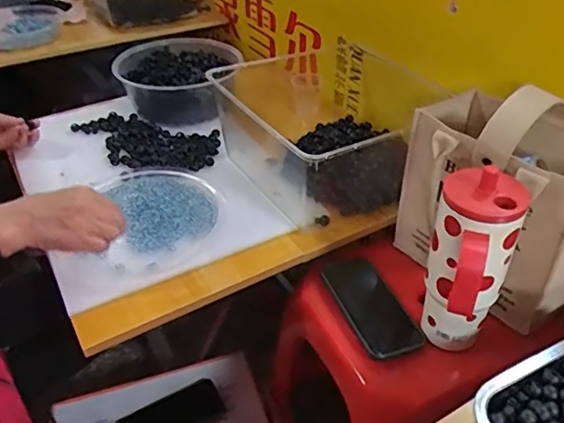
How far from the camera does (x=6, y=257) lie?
0.598m

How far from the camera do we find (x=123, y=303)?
26.03 inches

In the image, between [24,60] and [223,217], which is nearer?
[223,217]

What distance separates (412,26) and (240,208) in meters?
0.671

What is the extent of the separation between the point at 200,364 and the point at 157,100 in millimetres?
464

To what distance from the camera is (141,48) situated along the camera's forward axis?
1.042 meters

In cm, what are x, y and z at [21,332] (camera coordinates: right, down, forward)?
(-36.0, 16.8, 75.5)

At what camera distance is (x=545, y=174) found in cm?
56.3

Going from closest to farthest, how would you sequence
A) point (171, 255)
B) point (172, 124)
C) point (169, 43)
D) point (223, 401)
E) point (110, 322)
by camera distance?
point (110, 322) < point (171, 255) < point (223, 401) < point (172, 124) < point (169, 43)

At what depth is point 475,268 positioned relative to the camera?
20.24 inches

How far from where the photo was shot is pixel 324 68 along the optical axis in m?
1.041

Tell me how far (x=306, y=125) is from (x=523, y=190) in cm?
58.9

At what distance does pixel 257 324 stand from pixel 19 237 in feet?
1.557

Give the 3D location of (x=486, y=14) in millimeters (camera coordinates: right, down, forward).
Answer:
(464, -448, 1209)

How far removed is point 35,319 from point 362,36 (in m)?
0.847

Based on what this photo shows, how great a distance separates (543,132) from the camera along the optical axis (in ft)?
2.132

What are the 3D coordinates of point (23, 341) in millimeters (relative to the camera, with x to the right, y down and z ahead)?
(-370, 187, 782)

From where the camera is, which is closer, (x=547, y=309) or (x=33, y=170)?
(x=547, y=309)

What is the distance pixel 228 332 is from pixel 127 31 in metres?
0.695

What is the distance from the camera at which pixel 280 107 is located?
43.89 inches

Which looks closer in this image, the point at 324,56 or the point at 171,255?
the point at 171,255

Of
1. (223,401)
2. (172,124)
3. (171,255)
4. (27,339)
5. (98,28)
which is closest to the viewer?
(171,255)

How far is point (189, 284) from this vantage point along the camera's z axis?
2.295 ft
